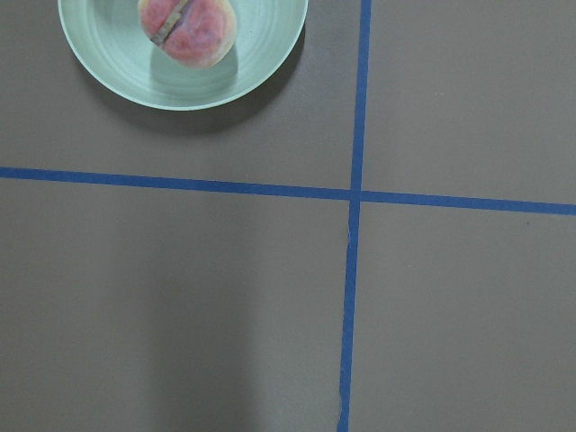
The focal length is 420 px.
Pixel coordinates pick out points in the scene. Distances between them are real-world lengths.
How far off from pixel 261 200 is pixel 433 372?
0.231 meters

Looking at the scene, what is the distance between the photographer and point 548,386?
1.292 feet

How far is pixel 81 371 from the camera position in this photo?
1.263ft

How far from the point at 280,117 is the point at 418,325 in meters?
0.241

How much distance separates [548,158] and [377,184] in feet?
0.570

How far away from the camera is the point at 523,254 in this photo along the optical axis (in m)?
0.403

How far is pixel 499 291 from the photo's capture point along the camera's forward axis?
400mm

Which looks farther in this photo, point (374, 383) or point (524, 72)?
point (524, 72)

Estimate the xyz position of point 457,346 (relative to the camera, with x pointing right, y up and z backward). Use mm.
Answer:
(161, -126, -395)

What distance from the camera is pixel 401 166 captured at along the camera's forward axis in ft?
1.337

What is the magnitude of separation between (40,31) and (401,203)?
0.396 m

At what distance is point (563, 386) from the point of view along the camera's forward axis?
1.293 ft

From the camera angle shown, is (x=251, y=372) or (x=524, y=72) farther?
(x=524, y=72)

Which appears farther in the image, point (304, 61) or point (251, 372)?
point (304, 61)

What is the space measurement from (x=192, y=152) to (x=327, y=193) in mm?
137

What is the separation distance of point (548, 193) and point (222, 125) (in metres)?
0.328

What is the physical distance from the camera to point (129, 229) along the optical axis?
1.301 feet

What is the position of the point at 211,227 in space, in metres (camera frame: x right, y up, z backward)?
(-0.073, -0.012, -0.399)

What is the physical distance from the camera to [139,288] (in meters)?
0.392

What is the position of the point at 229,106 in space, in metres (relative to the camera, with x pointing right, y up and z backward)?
(-0.057, 0.106, -0.408)

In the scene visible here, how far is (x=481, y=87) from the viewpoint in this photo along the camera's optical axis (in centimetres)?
41.6
